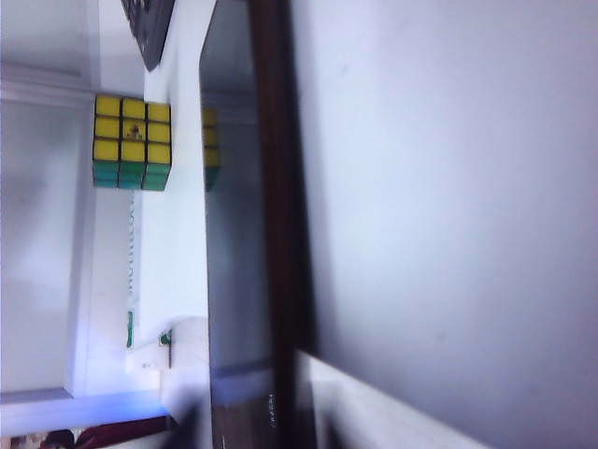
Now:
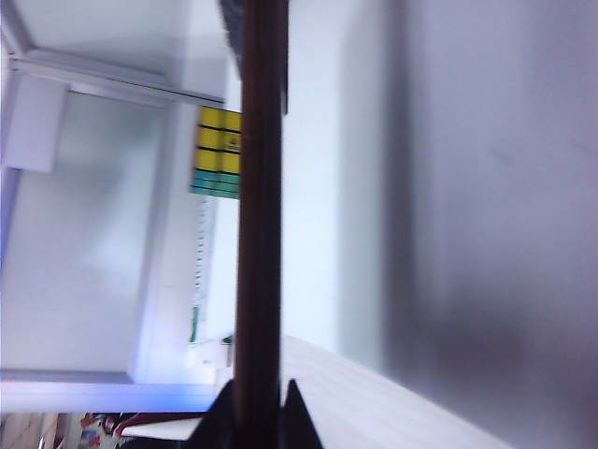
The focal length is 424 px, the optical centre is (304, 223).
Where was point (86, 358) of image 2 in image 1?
[18, 376]
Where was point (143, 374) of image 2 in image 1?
[81, 387]
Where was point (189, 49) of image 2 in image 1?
[103, 46]
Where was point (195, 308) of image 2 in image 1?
[130, 312]
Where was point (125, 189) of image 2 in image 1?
[47, 196]
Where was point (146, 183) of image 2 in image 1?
[70, 189]
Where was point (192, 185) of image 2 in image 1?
[95, 178]
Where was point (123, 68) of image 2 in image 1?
[37, 71]
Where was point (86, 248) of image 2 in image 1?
[8, 261]
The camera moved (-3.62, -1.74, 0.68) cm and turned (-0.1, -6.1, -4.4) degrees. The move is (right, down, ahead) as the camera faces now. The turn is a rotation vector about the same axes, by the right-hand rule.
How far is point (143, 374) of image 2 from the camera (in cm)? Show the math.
Same point in image 1: (81, 387)
Lens distortion: small
Without the rotation = (81, 387) rotated by (0.1, 6.1, 4.4) degrees = (125, 363)
Disparity in x = 125 - 143 = -18 px
Pixels from centre = 125 - 304 = -179 px
Depth = (focal length · move right - pixels from centre · move ahead) / disparity = (424 · (-3.62) - (-179) · 0.68) / (-18) = (-1534.88 - (-121.72)) / (-18) = -1413.16 / (-18) = 78.5 cm
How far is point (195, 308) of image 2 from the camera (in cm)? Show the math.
Same point in image 1: (130, 312)
Lens distortion: small
Without the rotation = (130, 312) rotated by (0.1, 6.1, 4.4) degrees = (175, 297)
Disparity in x = 175 - 195 = -20 px
Pixels from centre = 175 - 304 = -129 px
Depth = (focal length · move right - pixels from centre · move ahead) / disparity = (424 · (-3.62) - (-129) · 0.68) / (-20) = (-1534.88 - (-87.72)) / (-20) = -1447.16 / (-20) = 72.4 cm
